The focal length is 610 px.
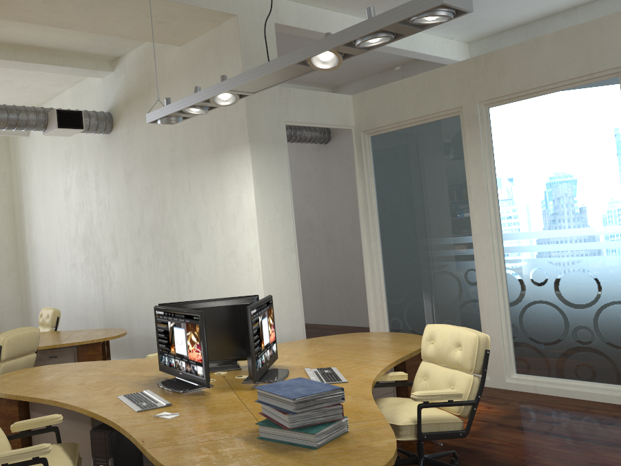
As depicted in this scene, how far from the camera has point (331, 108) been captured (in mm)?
7487

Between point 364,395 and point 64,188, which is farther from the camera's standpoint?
point 64,188

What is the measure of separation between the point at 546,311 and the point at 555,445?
1.75 meters

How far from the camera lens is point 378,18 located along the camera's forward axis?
370 cm

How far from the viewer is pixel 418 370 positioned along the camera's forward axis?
4679 mm

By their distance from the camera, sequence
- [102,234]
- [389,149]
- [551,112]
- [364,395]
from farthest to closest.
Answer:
[102,234], [389,149], [551,112], [364,395]

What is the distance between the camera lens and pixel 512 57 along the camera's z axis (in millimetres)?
6480

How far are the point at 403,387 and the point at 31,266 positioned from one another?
26.1ft

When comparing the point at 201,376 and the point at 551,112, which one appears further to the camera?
the point at 551,112

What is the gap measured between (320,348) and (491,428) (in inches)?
59.6

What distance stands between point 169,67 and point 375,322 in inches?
158

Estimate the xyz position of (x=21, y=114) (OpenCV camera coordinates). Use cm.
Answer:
(-369, -153, 734)

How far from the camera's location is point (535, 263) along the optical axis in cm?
654

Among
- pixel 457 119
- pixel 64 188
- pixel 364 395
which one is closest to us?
pixel 364 395

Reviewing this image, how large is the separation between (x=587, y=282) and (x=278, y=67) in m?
3.72

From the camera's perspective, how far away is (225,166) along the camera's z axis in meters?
6.75

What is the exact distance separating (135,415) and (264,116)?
12.9 ft

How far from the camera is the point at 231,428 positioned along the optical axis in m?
3.23

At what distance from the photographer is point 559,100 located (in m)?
6.30

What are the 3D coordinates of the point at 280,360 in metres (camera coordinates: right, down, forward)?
(-0.25, 1.03, 5.03)

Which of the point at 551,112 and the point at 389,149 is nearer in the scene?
the point at 551,112

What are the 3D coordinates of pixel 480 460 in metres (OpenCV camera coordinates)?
(1.20, 1.64, 4.74)

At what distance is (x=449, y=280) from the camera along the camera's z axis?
23.5ft
